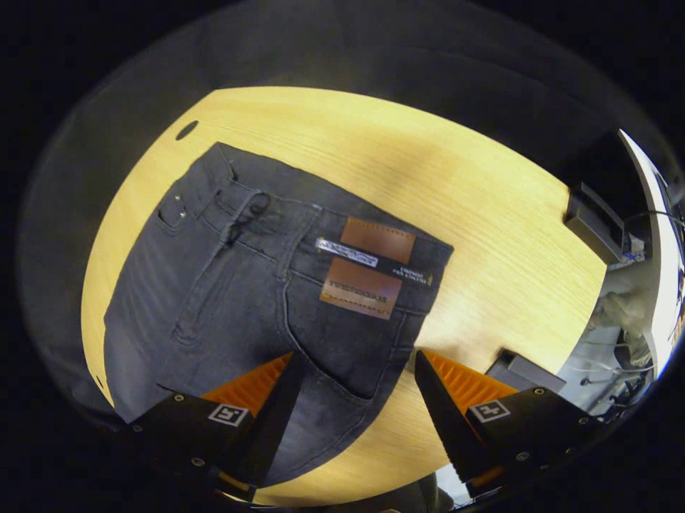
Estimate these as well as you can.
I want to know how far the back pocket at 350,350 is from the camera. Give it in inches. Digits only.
5.4

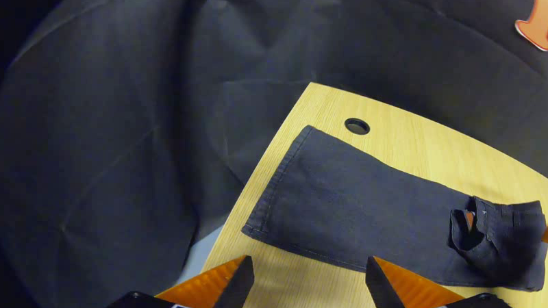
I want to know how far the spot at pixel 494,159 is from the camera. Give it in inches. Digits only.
12.5

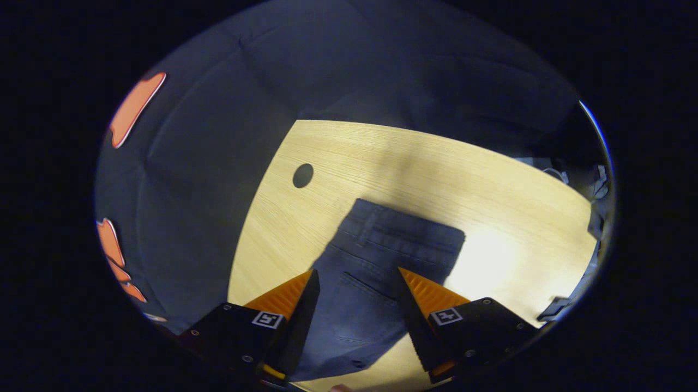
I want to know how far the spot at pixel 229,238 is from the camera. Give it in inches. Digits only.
13.4

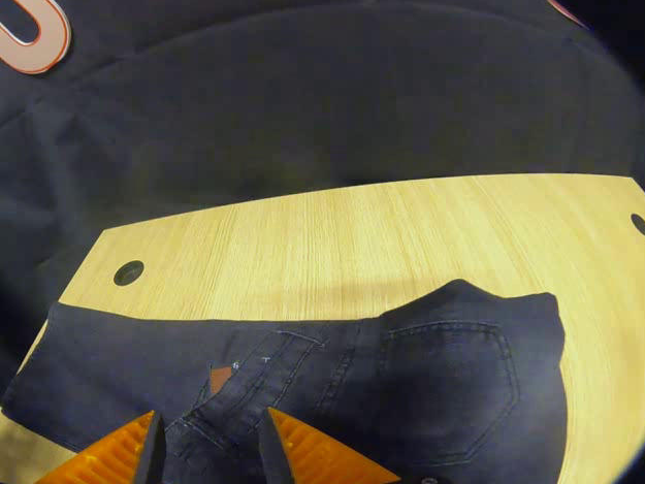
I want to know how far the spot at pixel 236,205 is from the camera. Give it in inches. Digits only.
21.1

